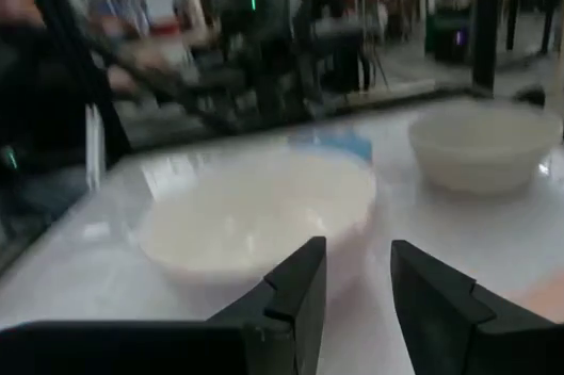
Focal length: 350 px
### Estimate how much forward motion is left before the fingertips draw even with the cream-white bowl at (254, 218).
21.7 centimeters.

### sideways offset the cream-white bowl at (254, 218) vs gripper
Left by 8.1 centimeters.

